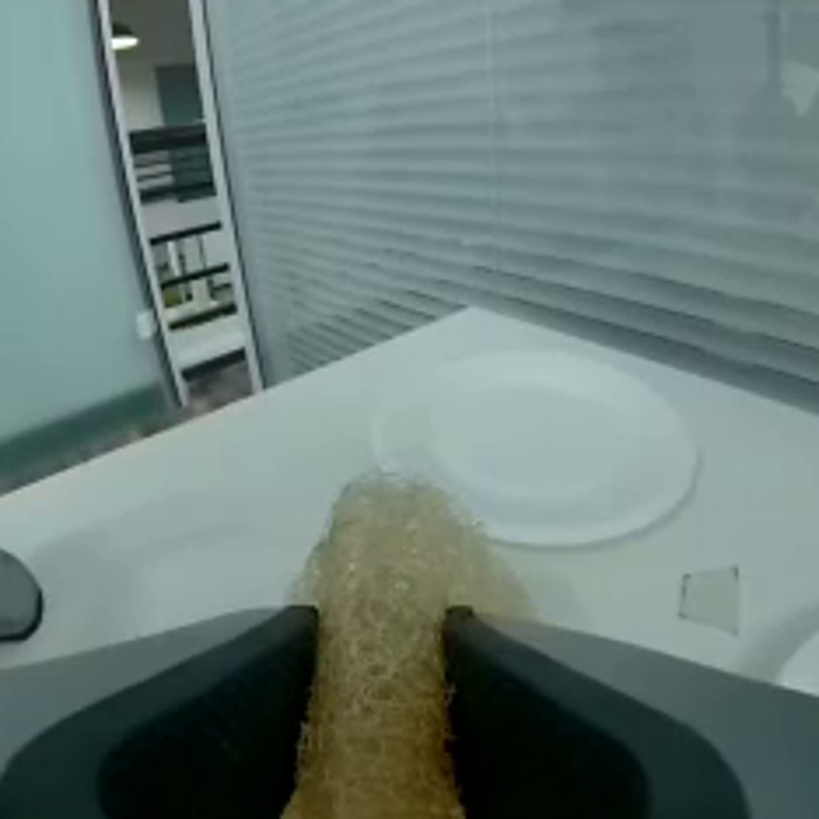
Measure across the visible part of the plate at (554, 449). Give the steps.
Physical size ≈ 15.7 cm
Opposite edges: (376, 448), (694, 448)
Size in pixels = 694 − 376 = 318 px
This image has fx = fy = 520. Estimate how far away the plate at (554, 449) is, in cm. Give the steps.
Depth = focal length × physical size ÷ size in pixels = 520 × 15.7 ÷ 318 = 25.7 cm
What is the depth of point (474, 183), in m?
0.465
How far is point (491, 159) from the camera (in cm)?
44.2
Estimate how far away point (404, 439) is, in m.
0.265
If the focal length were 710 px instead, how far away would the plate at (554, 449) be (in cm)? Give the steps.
Depth = focal length × physical size ÷ size in pixels = 710 × 15.7 ÷ 318 = 35.1 cm
